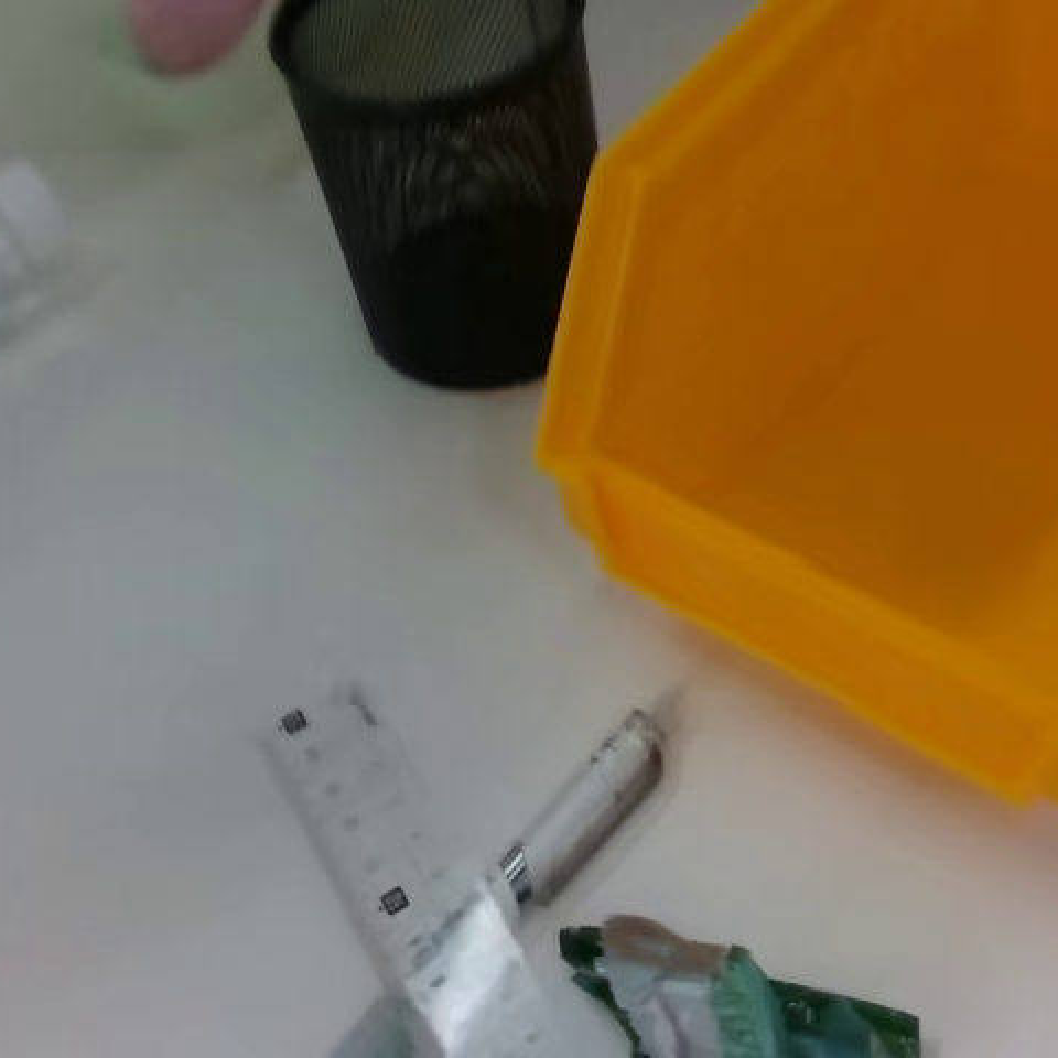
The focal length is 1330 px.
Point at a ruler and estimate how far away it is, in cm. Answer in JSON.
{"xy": [435, 920], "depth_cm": 30.7}
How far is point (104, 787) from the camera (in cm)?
34.2
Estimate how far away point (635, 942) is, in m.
0.290
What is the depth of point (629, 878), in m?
0.307
